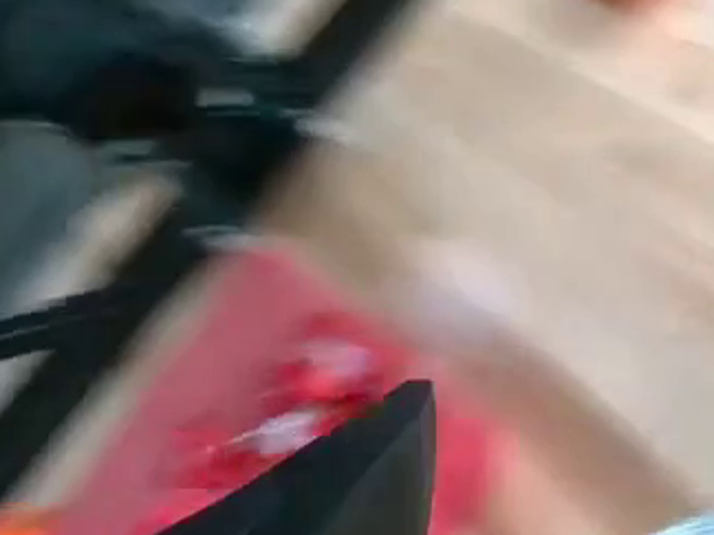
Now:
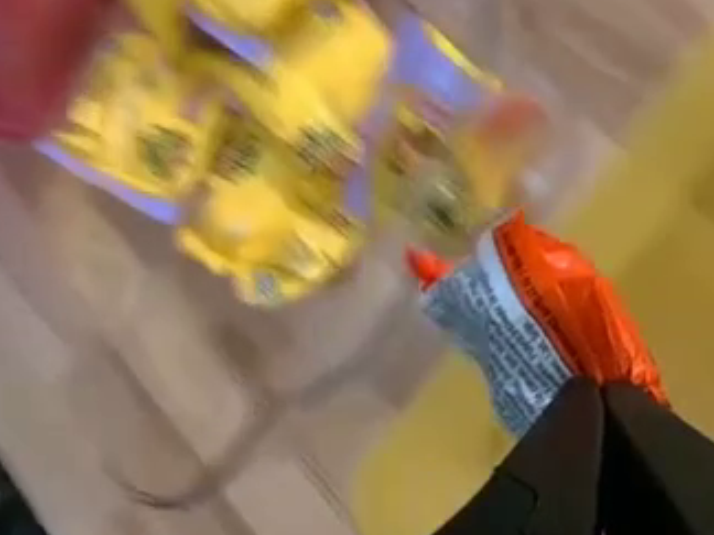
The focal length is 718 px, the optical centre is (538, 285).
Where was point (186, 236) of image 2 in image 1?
out of view
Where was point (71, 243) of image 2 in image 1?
out of view
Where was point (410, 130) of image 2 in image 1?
out of view
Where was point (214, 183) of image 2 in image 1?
out of view
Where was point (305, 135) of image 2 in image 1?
out of view
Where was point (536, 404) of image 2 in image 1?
moved
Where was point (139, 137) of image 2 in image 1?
out of view
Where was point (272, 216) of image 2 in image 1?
out of view
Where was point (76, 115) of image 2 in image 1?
out of view
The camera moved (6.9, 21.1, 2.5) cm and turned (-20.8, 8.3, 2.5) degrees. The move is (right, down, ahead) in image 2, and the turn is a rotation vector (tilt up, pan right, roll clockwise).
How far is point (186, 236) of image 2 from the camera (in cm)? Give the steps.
Same point in image 1: out of view, so can't triangulate
Depth ≈ 30.6 cm
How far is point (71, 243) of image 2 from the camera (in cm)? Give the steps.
Same point in image 1: out of view, so can't triangulate
Depth ≈ 35.0 cm
